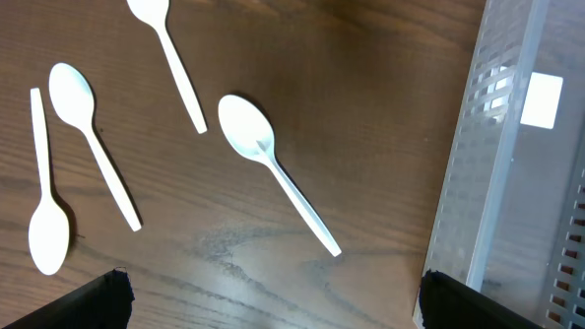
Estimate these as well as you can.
- the white plastic spoon at pixel (49, 221) lateral displacement from the fingertips: 7.9 in to the left
- the white plastic spoon at pixel (49, 221) forward separation from the fingertips along the gripper's pointing direction: 6.6 in
